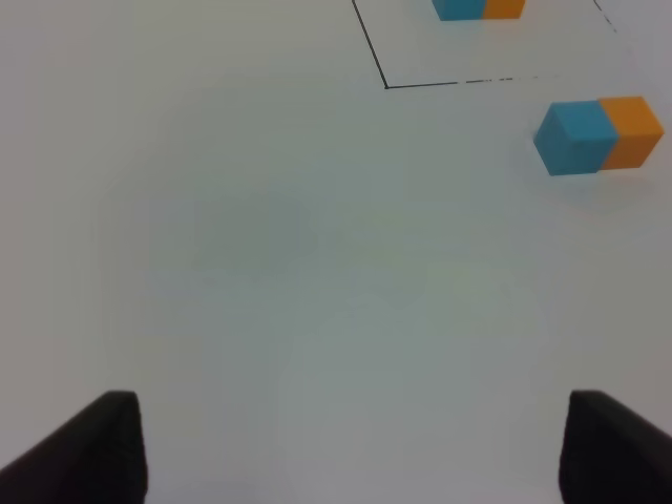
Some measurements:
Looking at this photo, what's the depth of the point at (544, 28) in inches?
The depth is 23.0 in.
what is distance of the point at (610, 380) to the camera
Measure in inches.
Its depth is about 15.0 in.
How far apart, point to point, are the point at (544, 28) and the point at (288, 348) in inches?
15.7 in or so.
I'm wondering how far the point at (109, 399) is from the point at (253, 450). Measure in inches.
It's about 9.1 in.
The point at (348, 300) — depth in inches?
The point at (348, 300) sits about 15.6 in away.
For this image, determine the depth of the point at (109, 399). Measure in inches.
That's 4.6 in.
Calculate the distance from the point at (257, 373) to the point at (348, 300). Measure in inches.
About 2.9 in apart.
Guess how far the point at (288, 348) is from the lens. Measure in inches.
I'd estimate 14.6 in.
